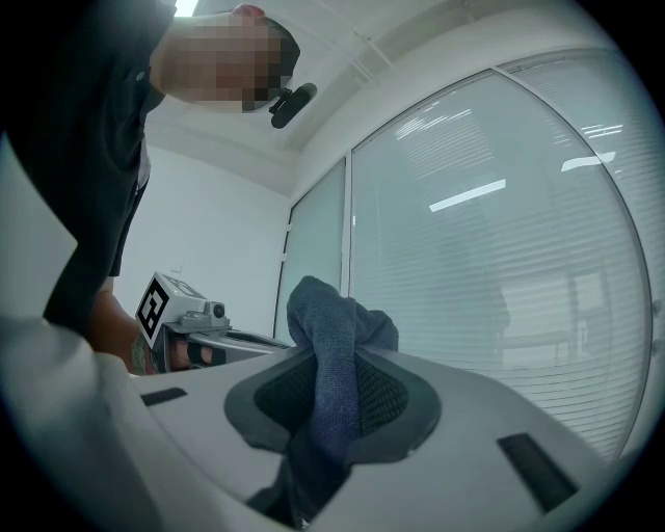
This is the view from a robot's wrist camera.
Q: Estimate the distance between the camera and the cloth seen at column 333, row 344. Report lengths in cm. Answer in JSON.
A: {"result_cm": 8.7}
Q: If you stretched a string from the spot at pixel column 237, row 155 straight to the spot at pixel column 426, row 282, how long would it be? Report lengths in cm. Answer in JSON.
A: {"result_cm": 218.9}
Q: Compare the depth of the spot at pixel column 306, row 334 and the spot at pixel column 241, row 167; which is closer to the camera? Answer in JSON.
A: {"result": "spot at pixel column 306, row 334"}
